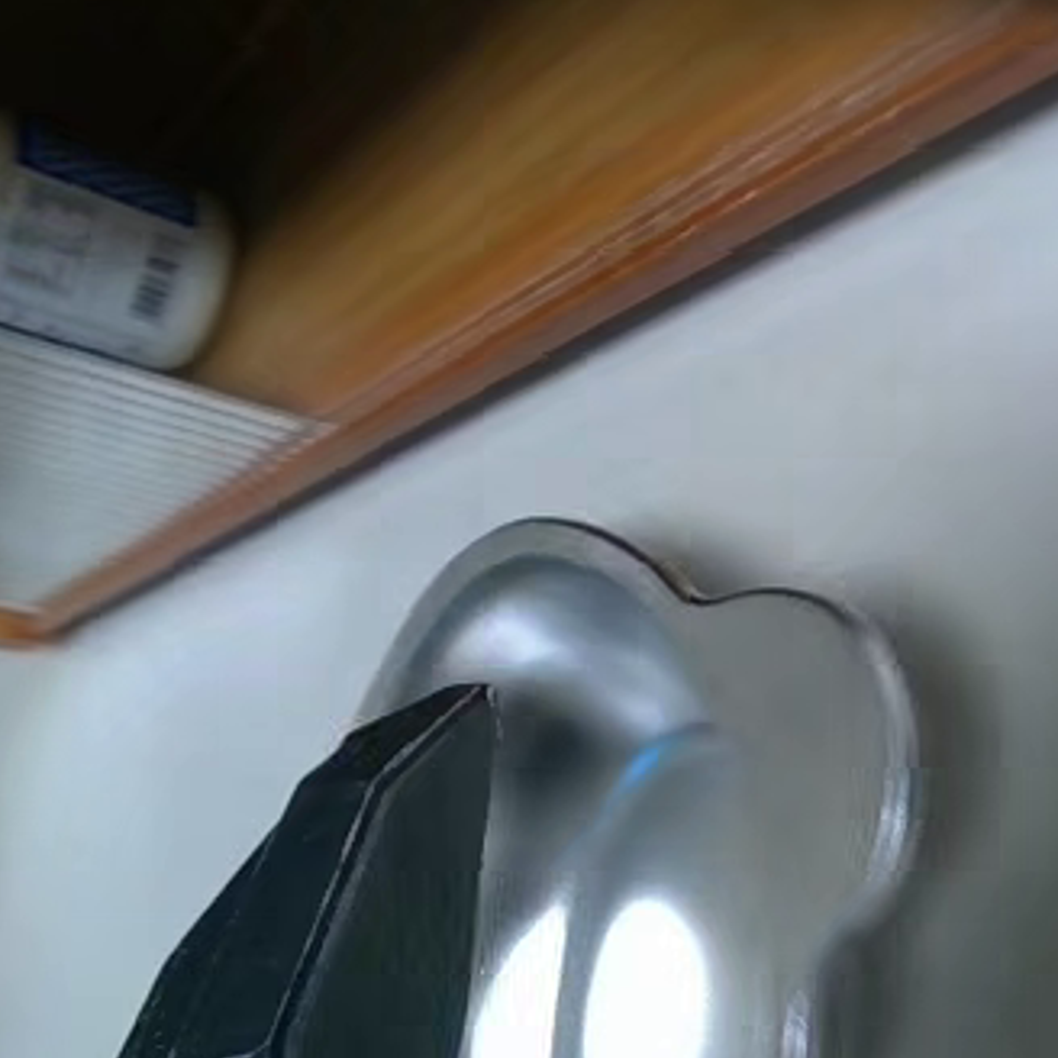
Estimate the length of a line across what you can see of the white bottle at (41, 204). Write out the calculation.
Physical size ~ 4.2 cm
Edge pixels: (3, 324), (62, 140)
Size in the image = sqrt((62 - 3)**2 + (324 - 140)**2) = 193 px
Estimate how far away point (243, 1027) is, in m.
0.067
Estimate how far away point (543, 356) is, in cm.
25.5
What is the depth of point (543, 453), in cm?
25.1
